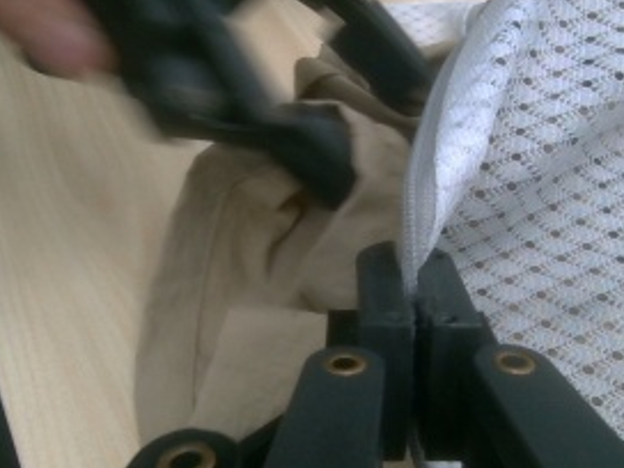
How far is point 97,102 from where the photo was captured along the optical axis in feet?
0.860

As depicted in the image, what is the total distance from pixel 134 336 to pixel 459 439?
161 millimetres

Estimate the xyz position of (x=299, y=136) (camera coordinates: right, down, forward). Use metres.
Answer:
(-0.003, -0.027, 0.140)

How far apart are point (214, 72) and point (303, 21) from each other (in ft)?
0.594

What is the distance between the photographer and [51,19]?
131 millimetres

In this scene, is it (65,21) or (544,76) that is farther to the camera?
(544,76)

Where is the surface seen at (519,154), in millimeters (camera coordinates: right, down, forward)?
(68, -26, 159)

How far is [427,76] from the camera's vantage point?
19.1 centimetres

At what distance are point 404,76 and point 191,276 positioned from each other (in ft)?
0.383

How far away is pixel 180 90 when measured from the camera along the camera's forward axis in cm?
13.1

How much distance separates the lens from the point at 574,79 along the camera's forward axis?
6.32 inches

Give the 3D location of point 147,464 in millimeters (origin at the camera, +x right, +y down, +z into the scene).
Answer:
(-19, 26, 57)

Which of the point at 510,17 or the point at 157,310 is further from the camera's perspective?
the point at 157,310

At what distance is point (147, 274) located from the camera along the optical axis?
0.219 metres

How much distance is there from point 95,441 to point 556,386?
0.581ft

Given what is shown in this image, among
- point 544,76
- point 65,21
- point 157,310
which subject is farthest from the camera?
point 157,310

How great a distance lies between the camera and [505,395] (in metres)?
0.061

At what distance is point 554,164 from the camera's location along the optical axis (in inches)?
6.54

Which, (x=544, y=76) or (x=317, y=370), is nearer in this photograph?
(x=317, y=370)

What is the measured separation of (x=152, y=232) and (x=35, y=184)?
0.062 m

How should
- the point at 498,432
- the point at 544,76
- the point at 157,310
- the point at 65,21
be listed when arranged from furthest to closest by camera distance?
1. the point at 157,310
2. the point at 544,76
3. the point at 65,21
4. the point at 498,432

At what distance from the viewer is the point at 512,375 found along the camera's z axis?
6.5 centimetres
